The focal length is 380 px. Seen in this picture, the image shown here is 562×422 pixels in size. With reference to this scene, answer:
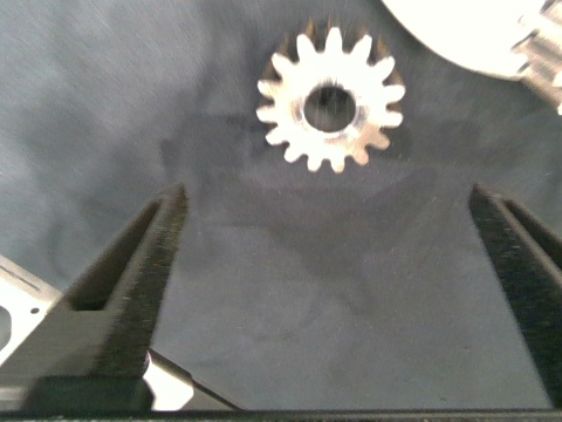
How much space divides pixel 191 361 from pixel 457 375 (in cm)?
16.3

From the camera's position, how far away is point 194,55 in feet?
0.424

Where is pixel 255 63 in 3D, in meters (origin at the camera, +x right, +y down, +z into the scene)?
(-0.008, -0.050, 0.129)

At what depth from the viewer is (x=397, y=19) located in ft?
0.380

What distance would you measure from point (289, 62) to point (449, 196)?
85mm

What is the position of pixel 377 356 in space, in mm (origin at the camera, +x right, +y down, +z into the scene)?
(57, 85, 219)

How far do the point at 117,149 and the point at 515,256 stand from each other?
5.64 inches

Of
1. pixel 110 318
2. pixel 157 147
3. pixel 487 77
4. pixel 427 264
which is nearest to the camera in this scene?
pixel 110 318

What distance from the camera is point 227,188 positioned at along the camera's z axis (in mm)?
160

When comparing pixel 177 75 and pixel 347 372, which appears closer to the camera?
pixel 177 75

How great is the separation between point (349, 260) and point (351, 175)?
46 millimetres

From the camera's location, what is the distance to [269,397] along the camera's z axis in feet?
0.849

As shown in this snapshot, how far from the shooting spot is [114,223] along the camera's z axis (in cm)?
17.8

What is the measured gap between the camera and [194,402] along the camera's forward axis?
270 millimetres

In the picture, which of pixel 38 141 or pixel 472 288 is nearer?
pixel 38 141

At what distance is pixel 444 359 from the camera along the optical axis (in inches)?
8.46

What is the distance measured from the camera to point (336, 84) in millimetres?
115

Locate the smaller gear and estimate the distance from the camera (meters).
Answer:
[330,108], 0.132 meters
